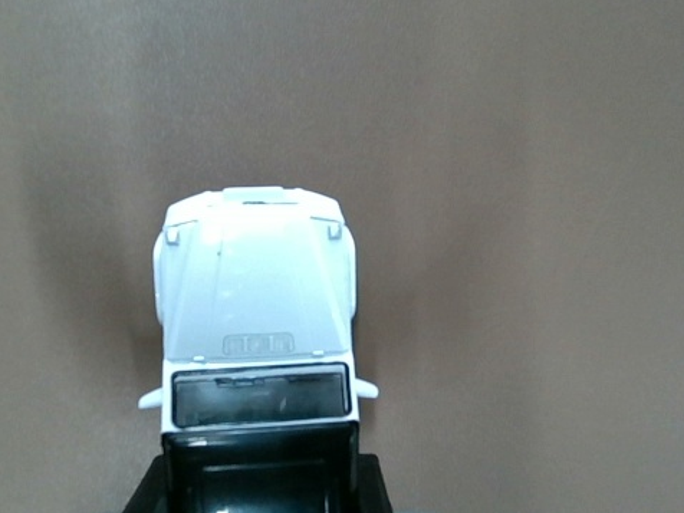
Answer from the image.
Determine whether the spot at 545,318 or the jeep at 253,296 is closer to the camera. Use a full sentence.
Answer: Comparing the spot at 545,318 and the jeep at 253,296, the smaller distance from the camera belongs to the jeep at 253,296.
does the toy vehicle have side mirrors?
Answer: Yes, one sticks out on each side.
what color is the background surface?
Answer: It's a greyish brown.
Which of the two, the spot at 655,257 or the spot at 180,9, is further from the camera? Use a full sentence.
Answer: Checking the spot at 655,257 against the spot at 180,9, the farther from the camera turns out to be the spot at 655,257.
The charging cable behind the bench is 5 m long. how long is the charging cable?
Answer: 5 m
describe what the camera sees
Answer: A white toy car with a black-framed windshield is seen from above, near the bottom of the frame and left of center. Black parts sit at the bottom edge, just behind the windshield. The rest of the view is a plain brownish surface with soft shadows.
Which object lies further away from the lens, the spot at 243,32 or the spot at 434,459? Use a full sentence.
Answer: Between the spot at 243,32 and the spot at 434,459, the one lying at greater depth is the spot at 434,459.
